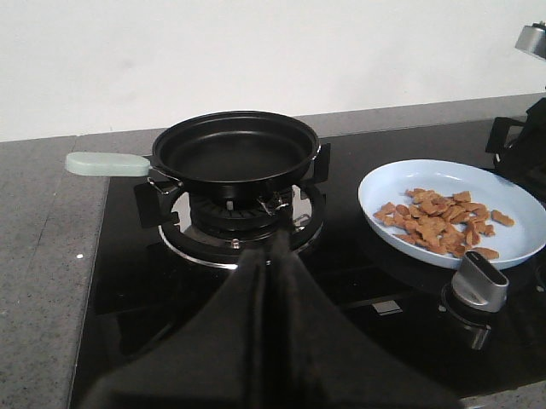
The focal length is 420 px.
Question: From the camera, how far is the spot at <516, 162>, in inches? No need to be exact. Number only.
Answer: 18

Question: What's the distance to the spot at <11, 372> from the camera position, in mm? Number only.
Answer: 302

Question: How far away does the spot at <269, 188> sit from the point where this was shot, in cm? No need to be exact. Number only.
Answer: 36

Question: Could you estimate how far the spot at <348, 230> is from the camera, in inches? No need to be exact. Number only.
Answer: 17

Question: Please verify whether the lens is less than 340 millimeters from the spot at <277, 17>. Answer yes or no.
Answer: no

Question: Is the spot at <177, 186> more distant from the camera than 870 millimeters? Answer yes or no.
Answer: no

